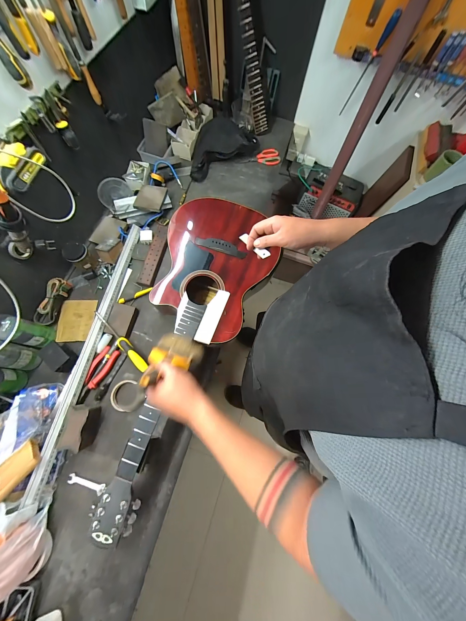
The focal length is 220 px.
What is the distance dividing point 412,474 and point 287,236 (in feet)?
1.301

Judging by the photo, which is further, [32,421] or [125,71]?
[125,71]

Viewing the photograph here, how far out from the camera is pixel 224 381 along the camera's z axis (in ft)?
4.650

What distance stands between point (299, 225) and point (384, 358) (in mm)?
341

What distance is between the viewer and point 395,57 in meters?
0.719

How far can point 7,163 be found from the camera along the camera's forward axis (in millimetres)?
418

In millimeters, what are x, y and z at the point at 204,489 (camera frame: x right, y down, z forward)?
(-161, 1022, 1254)

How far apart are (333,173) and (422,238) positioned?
1.016 m

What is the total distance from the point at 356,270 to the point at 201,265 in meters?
0.534

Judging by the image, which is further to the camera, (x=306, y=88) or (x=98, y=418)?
(x=306, y=88)

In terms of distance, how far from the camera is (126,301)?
74.9 cm

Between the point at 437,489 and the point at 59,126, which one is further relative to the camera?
the point at 59,126

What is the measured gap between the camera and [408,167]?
2.864 ft

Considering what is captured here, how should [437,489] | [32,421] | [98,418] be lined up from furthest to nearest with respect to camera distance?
[98,418] > [32,421] > [437,489]

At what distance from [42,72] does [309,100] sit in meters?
0.910

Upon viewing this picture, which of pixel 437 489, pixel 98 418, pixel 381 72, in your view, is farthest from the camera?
pixel 381 72

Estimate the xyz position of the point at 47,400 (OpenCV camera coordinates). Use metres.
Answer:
(-0.518, 0.252, 0.615)

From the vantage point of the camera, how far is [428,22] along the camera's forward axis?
0.655 meters

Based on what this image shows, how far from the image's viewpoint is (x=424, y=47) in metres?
0.699

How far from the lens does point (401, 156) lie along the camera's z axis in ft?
3.056

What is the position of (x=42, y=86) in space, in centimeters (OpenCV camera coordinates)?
(-47.5, -55.7, 54.7)

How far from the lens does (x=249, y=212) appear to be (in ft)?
2.463

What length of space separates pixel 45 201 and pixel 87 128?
1.134ft
